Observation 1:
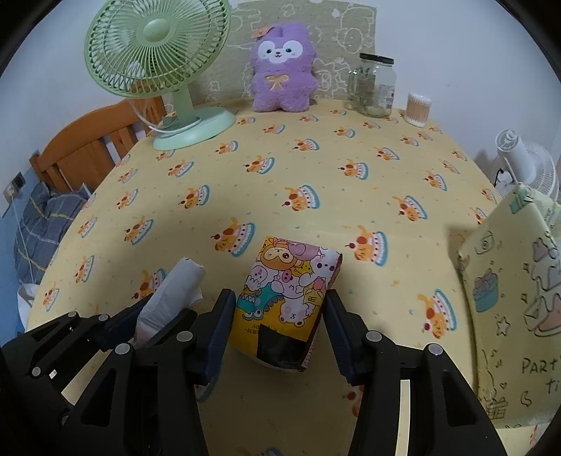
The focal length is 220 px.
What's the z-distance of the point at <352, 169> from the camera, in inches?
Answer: The point at <352, 169> is at a depth of 9.5 in.
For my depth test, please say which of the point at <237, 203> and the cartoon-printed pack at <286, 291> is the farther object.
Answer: Of the point at <237, 203> and the cartoon-printed pack at <286, 291>, the more distant from the viewpoint is the point at <237, 203>.
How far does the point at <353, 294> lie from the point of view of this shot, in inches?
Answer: In this image, the depth of the point at <353, 294> is roughly 5.8 in.
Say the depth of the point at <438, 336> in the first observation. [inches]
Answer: Measured from the camera, the point at <438, 336> in the first observation is 4.5 in away.
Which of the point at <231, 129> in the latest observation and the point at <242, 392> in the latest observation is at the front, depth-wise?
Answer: The point at <231, 129> in the latest observation and the point at <242, 392> in the latest observation differ in depth, and the closer of them is the point at <242, 392> in the latest observation.
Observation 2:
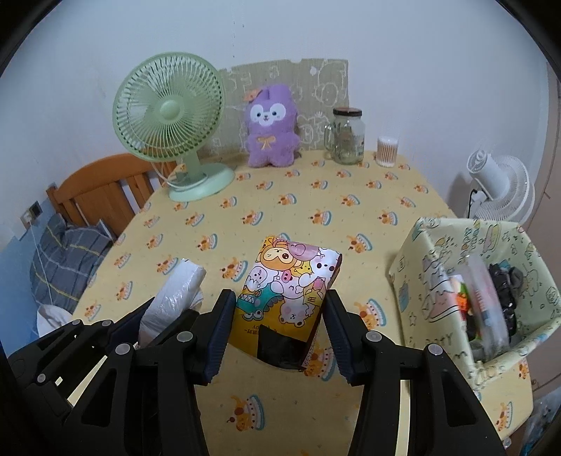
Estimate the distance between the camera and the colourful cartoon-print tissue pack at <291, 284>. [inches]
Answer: The colourful cartoon-print tissue pack at <291, 284> is at a depth of 4.6 in.
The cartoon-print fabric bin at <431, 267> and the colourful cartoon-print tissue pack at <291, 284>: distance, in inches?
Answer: The cartoon-print fabric bin at <431, 267> and the colourful cartoon-print tissue pack at <291, 284> sit about 4.6 in from each other.
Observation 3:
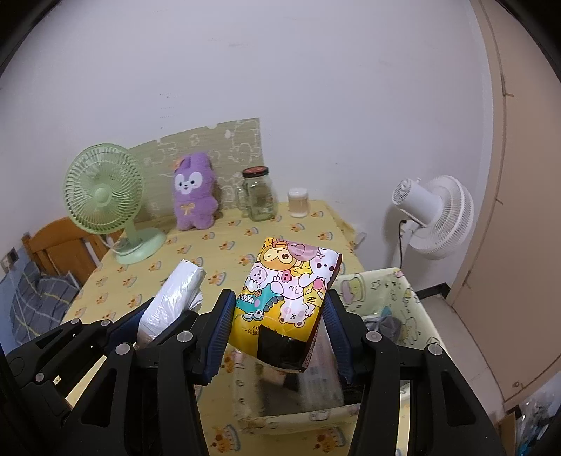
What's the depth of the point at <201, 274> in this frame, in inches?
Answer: Measured from the camera, the point at <201, 274> is 5.3 in away.
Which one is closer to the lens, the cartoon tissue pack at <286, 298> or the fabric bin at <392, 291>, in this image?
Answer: Between the cartoon tissue pack at <286, 298> and the fabric bin at <392, 291>, the one closer to the camera is the cartoon tissue pack.
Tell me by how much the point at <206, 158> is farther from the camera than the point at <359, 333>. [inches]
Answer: The difference in camera distance, the point at <206, 158> minus the point at <359, 333>, is 19.4 in.
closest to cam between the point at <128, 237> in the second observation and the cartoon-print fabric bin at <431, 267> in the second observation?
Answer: Of the point at <128, 237> in the second observation and the cartoon-print fabric bin at <431, 267> in the second observation, the one in front from the camera's view is the cartoon-print fabric bin at <431, 267> in the second observation.
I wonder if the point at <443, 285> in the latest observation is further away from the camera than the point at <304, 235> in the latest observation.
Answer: Yes
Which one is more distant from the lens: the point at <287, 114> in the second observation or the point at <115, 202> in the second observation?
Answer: Between the point at <287, 114> in the second observation and the point at <115, 202> in the second observation, the object deeper in the scene is the point at <115, 202> in the second observation.
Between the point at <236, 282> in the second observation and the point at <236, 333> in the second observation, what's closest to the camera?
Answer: Comparing the point at <236, 282> in the second observation and the point at <236, 333> in the second observation, the smaller distance from the camera belongs to the point at <236, 333> in the second observation.
